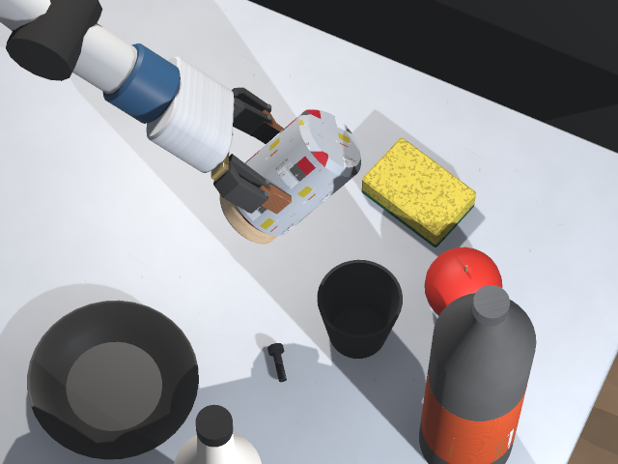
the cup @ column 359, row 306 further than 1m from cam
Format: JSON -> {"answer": true}
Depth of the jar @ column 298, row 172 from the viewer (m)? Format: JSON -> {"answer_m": 2.09}
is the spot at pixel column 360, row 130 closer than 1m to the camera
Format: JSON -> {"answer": false}
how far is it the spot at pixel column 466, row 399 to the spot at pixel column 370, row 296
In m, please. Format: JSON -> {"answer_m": 0.26}
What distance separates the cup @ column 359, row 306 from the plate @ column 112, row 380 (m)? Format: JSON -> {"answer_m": 0.25}
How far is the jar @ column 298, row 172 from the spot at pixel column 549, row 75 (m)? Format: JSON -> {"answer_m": 0.62}
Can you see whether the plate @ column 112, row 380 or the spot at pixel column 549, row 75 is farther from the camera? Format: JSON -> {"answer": "spot at pixel column 549, row 75"}
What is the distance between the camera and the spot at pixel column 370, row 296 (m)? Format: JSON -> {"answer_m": 2.29}
